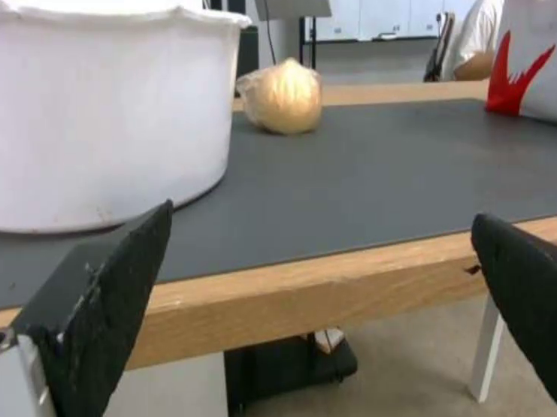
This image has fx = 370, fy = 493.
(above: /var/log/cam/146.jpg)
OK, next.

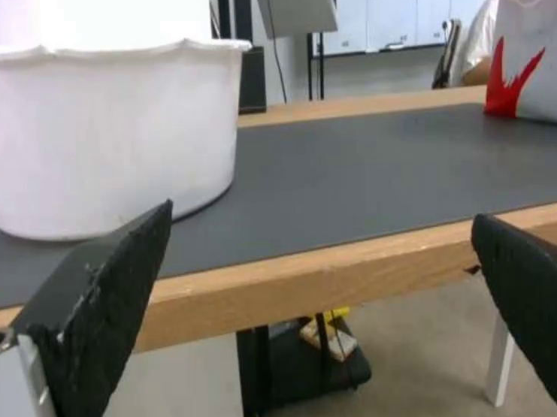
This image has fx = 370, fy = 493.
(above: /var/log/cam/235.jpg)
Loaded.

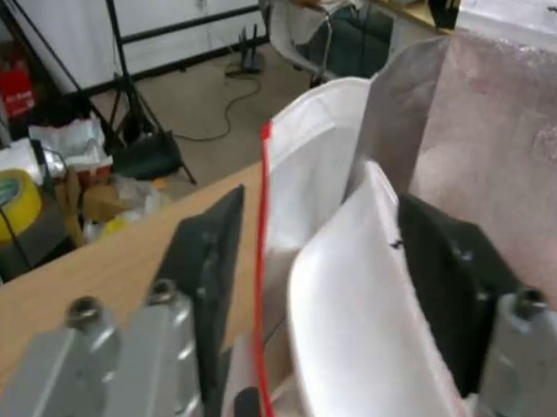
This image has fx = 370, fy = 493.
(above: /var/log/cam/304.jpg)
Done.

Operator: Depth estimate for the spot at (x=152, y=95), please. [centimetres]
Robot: 258.8 centimeters.
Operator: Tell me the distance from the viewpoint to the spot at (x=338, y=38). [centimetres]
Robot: 169.5 centimeters.
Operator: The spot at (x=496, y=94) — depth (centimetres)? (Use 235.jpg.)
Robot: 55.2 centimeters.
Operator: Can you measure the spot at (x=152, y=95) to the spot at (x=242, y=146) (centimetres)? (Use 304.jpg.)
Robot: 81.4 centimeters.
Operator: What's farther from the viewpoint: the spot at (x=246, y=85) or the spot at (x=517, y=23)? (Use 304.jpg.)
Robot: The spot at (x=246, y=85).
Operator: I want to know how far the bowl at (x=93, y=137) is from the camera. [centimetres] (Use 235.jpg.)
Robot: 23.6 centimeters.
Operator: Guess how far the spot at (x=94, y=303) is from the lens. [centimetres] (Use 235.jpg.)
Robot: 8.7 centimeters.
